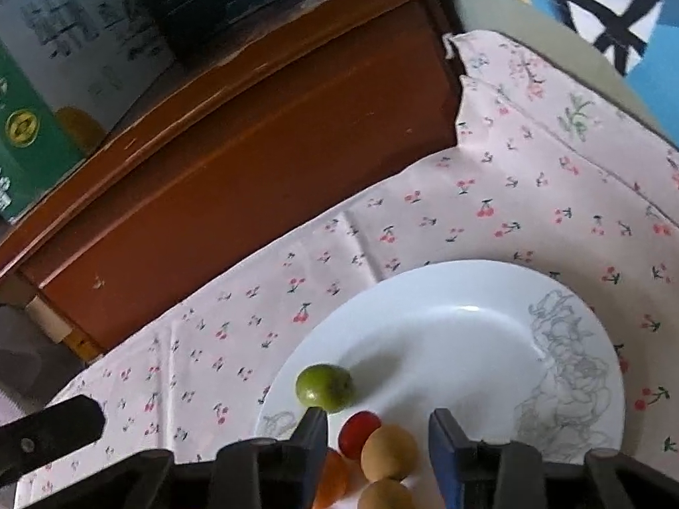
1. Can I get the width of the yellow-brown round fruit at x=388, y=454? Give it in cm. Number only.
3
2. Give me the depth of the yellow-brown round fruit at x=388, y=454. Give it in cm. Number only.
22
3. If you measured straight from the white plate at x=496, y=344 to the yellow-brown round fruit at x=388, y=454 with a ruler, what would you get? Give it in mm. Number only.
87
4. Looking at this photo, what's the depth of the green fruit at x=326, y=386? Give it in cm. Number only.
27
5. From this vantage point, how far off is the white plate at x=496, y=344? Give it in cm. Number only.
26
